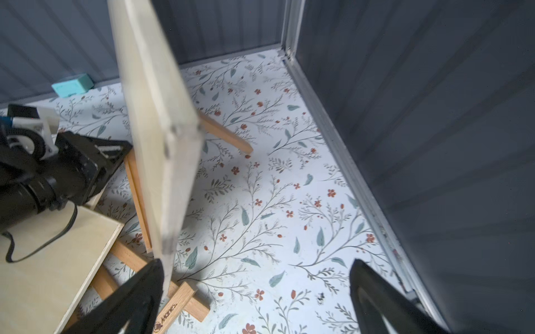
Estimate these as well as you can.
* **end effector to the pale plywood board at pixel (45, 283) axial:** 0.092 m
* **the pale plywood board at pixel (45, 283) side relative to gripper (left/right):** left
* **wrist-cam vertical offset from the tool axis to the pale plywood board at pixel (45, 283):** 0.157 m down
